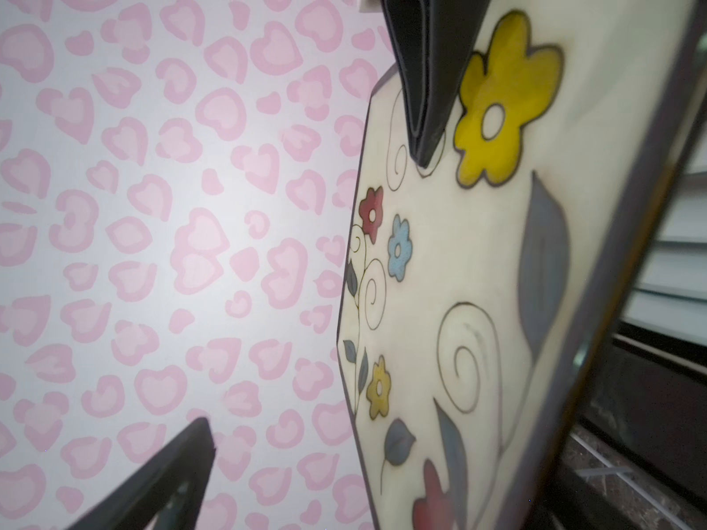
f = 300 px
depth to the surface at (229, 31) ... 0.44 m.
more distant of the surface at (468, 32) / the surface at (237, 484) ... The surface at (237, 484).
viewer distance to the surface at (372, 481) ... 0.16 m.
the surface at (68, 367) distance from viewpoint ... 0.42 m.
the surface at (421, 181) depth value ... 0.14 m.
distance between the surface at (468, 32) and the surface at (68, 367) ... 0.59 m.
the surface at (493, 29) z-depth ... 0.09 m.
